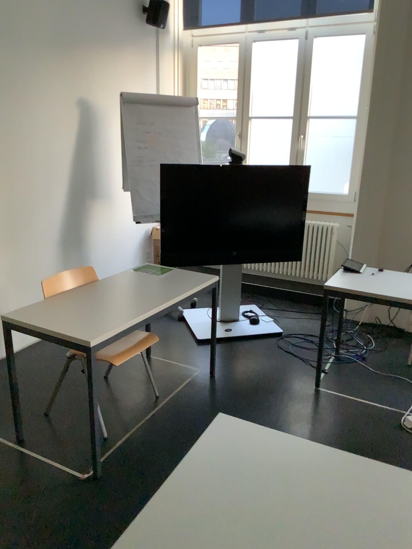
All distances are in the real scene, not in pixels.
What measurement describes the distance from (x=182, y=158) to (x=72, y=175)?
1014 mm

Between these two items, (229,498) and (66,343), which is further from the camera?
(66,343)

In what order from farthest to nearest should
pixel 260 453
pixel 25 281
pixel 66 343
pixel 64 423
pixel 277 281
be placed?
pixel 277 281, pixel 25 281, pixel 64 423, pixel 66 343, pixel 260 453

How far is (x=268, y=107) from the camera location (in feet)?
15.5

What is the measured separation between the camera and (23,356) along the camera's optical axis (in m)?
3.27

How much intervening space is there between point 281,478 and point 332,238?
376 cm

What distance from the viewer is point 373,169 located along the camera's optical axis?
386 centimetres

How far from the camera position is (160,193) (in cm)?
377

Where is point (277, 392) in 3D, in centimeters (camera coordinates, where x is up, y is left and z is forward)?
(-78, -47, 301)

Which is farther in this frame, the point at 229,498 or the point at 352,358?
the point at 352,358

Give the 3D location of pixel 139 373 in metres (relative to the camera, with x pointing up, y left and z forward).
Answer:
(-0.69, 0.46, 3.17)

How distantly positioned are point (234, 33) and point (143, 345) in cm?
361

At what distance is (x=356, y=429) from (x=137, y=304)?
1.44 metres

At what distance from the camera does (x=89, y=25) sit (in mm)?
3625

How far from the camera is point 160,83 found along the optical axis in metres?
4.73

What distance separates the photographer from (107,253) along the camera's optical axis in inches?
169

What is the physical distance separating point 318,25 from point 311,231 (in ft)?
6.38

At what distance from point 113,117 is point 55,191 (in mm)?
1010

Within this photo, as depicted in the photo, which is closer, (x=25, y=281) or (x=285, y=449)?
(x=285, y=449)

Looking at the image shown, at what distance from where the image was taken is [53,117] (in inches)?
135

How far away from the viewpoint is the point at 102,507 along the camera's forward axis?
6.69 ft

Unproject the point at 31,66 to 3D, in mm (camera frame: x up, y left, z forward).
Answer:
(1462, 1221, 3177)

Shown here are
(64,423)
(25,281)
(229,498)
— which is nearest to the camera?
(229,498)
